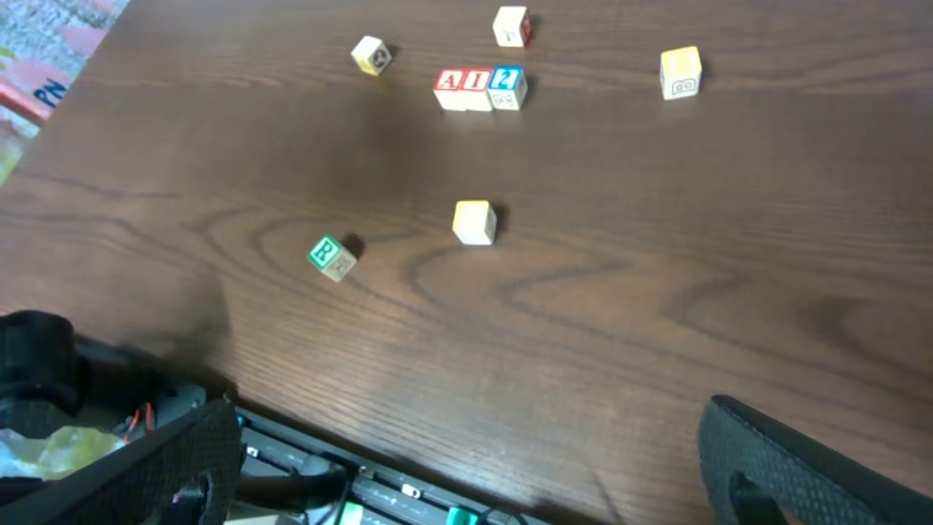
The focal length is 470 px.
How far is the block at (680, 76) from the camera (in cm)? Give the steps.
True size ≈ 4.1 cm
Opposite edges: (680, 48), (680, 96)
Size in the image = 96 - 48 = 48 px
Depth = focal length · true size / size in the image = 470 · 4.1 / 48 = 40.1 cm
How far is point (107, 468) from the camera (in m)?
0.067
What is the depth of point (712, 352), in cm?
34.5
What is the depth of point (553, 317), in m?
0.394
